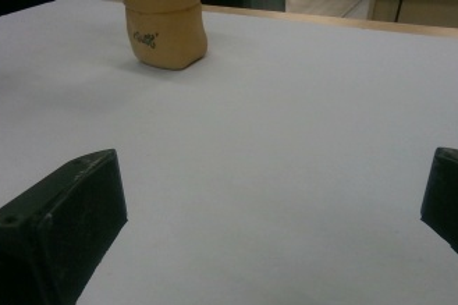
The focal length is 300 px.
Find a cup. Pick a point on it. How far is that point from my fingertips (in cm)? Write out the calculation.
Where the fingertips would meet: pixel (275, 184), depth ≈ 11.2 cm
Cup: pixel (166, 32), depth ≈ 29.8 cm
Forward = object depth − fingertip depth = 29.8 − 11.2 = 18.6 cm
Right of the fingertips ≈ -9.3 cm
Down from the fingertips ≈ -13.9 cm
Total distance = √(forward² + right² + down²) = √(18.6² + (-9.3)² + (-13.9)²) = 25.0 cm
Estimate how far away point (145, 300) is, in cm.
14.1
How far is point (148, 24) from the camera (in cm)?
29.5
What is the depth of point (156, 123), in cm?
25.1
